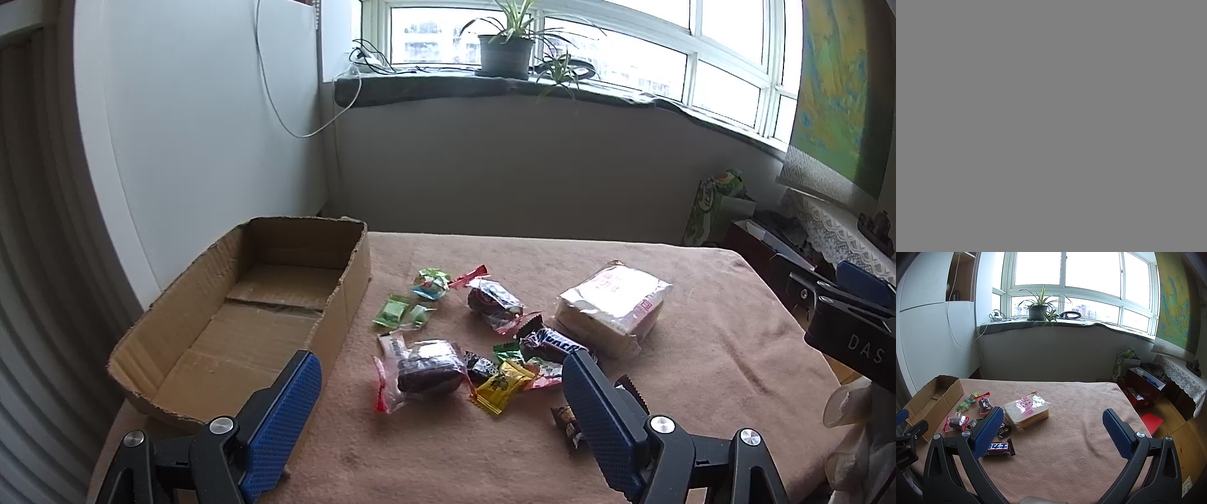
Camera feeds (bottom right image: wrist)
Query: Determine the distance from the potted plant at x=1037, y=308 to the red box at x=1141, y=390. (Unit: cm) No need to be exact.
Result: approx. 90cm
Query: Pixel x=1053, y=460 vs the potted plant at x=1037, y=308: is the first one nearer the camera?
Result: yes
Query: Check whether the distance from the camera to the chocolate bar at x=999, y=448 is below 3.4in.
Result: no
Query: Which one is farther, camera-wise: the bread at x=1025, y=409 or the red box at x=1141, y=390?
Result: the red box
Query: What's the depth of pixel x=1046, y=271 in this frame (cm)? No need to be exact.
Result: approx. 110cm
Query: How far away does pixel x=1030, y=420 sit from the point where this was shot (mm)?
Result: approx. 262mm
